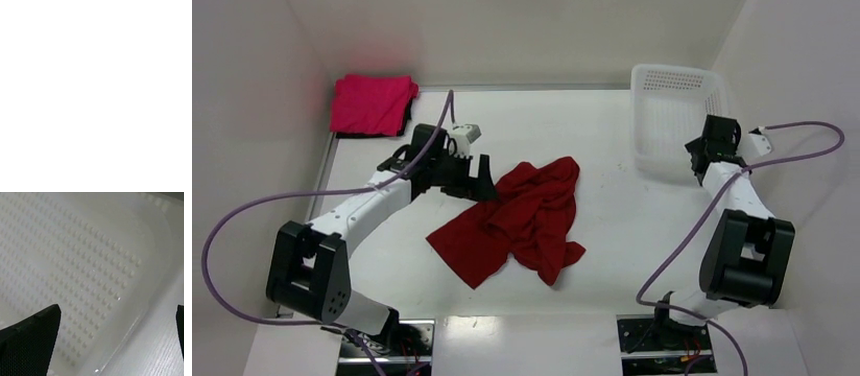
camera range to the spot at pixel (99, 232) - 29.0 centimeters
the spot at pixel (15, 320) depth beyond the spot at pixel (169, 220) - 10.8 centimeters
est. distance the spot at pixel (99, 232) to the spot at pixel (145, 352) - 15.7 centimeters
nearer the camera, the spot at pixel (181, 204) or the spot at pixel (50, 329) - the spot at pixel (50, 329)
viewer distance to the spot at pixel (145, 352) - 26.5 centimeters
measured depth of the spot at pixel (161, 296) - 25.5 centimeters
